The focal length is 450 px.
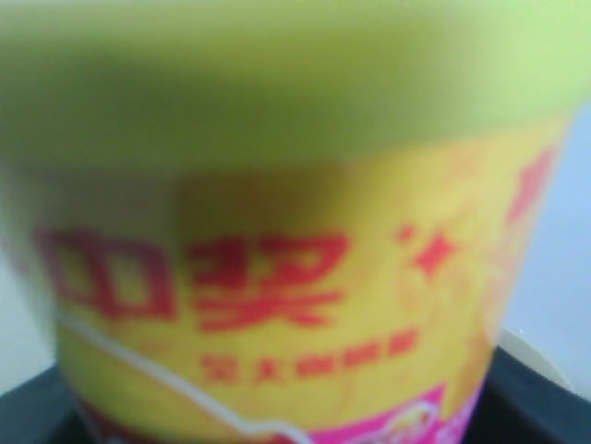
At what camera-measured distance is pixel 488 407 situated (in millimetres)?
69

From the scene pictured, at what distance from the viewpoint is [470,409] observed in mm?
69
